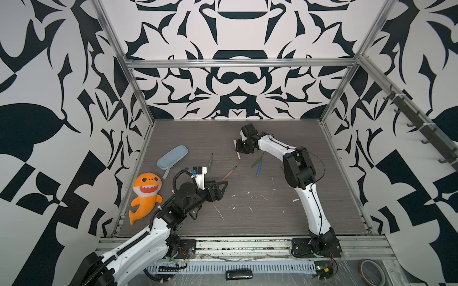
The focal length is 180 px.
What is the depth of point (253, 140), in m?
0.83
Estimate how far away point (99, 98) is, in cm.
79.1
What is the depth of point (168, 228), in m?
0.56
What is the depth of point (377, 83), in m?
0.80
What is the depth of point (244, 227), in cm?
81.2
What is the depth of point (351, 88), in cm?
101.9
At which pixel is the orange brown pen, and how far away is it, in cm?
(230, 171), 98.1 cm
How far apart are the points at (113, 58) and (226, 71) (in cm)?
57.8
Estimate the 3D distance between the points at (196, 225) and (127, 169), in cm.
50.2
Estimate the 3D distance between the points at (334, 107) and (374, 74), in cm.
36.7
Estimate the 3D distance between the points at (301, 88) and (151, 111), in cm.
99.4
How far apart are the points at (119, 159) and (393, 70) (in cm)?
132.9
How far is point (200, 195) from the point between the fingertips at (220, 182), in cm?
12.7
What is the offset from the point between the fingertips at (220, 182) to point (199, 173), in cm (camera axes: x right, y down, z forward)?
-8.1, -5.4, -8.6
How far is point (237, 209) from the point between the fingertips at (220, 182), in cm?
17.9
